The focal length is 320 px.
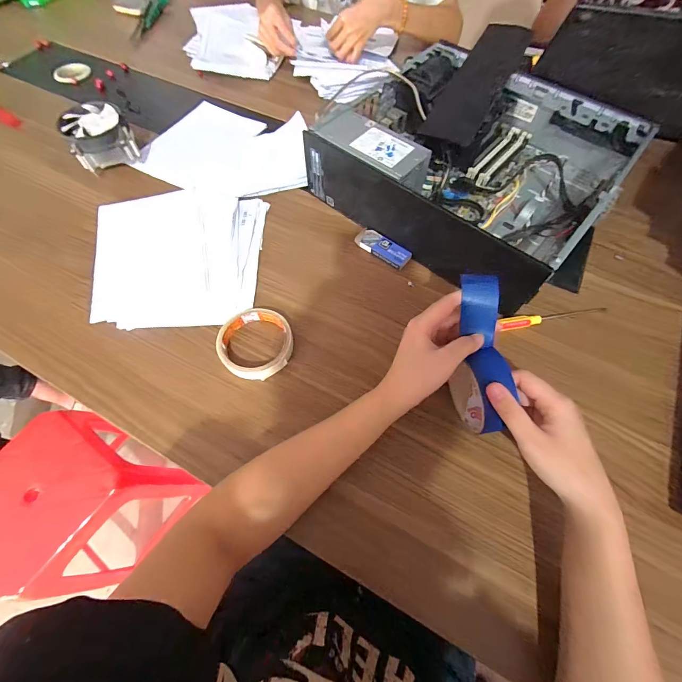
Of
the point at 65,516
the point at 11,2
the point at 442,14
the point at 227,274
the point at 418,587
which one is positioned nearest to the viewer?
the point at 418,587

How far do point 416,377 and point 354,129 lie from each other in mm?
356

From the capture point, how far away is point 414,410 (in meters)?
0.373

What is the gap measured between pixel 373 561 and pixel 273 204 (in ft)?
1.629

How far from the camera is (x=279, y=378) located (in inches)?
15.23

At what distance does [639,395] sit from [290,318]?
43.5cm

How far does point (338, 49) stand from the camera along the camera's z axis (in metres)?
0.640

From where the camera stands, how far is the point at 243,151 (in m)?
0.577

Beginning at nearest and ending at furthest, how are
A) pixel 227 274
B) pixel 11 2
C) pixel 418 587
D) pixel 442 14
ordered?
1. pixel 418 587
2. pixel 227 274
3. pixel 442 14
4. pixel 11 2

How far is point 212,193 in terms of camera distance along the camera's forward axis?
0.520m

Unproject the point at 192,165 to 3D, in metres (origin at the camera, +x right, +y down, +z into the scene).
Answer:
(-0.257, -0.302, 0.554)

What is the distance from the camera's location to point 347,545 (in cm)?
32.0

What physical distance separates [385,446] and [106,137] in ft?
2.042

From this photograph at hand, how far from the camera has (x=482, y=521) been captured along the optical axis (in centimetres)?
32.2

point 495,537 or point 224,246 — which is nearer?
point 495,537

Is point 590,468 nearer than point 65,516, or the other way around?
point 590,468

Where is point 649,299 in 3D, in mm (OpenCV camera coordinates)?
(425, -57, 443)

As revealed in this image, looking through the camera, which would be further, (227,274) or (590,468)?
(227,274)

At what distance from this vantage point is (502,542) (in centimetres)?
31.4

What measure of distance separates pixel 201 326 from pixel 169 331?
1.67 inches

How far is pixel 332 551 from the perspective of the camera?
1.038 ft

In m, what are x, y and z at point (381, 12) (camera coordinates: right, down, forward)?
(0.076, -0.625, 0.611)

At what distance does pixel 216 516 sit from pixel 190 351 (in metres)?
0.213
